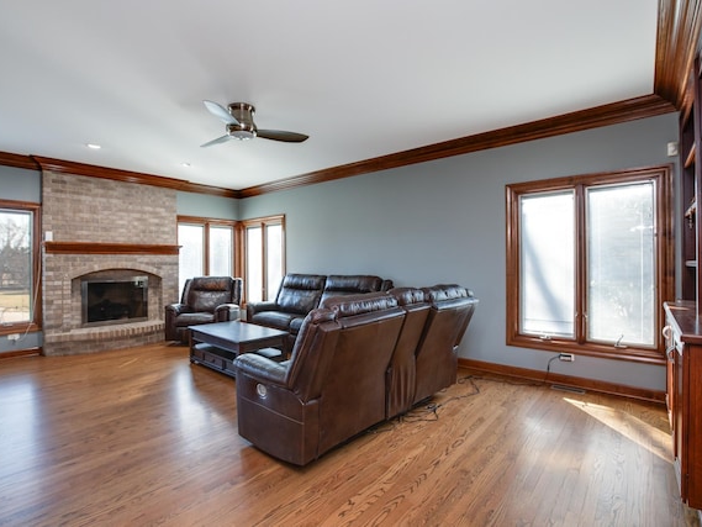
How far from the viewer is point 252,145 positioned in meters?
4.68

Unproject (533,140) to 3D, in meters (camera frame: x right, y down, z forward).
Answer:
(1.98, -1.34, 4.15)

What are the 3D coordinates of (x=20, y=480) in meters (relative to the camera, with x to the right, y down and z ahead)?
(-1.99, 1.31, 2.18)

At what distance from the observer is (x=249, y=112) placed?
3.46m

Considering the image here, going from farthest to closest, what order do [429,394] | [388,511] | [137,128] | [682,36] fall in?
[137,128], [429,394], [682,36], [388,511]

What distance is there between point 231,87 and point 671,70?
3.40 meters

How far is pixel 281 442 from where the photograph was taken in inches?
92.1

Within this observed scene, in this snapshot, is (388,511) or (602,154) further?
(602,154)

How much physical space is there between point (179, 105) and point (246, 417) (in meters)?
2.80

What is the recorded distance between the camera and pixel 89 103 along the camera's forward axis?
3.34 meters

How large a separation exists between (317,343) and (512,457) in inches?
62.5

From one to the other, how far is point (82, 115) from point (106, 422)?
2922mm

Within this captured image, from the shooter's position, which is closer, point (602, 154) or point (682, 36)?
point (682, 36)

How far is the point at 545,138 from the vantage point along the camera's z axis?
13.4ft

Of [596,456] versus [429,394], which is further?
[429,394]

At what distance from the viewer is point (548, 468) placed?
7.93 ft

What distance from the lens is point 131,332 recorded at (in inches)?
221

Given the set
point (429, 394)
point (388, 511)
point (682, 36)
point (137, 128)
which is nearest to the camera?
point (388, 511)

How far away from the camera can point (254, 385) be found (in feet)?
8.17

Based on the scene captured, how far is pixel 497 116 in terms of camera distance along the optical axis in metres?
3.90

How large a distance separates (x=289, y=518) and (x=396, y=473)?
2.42 ft

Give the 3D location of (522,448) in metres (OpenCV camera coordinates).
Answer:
(1.20, 1.29, 2.66)

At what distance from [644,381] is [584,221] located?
1.60 m
